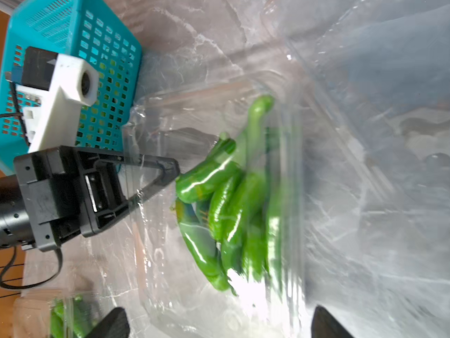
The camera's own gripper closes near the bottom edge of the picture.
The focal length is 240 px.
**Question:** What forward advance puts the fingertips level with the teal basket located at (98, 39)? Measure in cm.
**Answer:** 26.3 centimeters from the fingertips.

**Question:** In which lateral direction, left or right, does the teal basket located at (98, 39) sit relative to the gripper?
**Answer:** My answer: left.

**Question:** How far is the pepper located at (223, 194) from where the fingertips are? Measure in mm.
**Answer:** Roughly 89 millimeters.

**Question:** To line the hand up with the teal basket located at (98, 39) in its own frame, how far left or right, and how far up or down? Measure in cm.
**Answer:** It's 14.7 centimeters left and 10.8 centimeters up in the gripper's frame.

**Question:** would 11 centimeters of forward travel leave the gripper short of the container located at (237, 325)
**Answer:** No.

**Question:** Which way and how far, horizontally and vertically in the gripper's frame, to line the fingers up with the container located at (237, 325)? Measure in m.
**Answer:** To center the container located at (237, 325) on the tool axis, the gripper moves 0.017 meters right and 0.120 meters down.

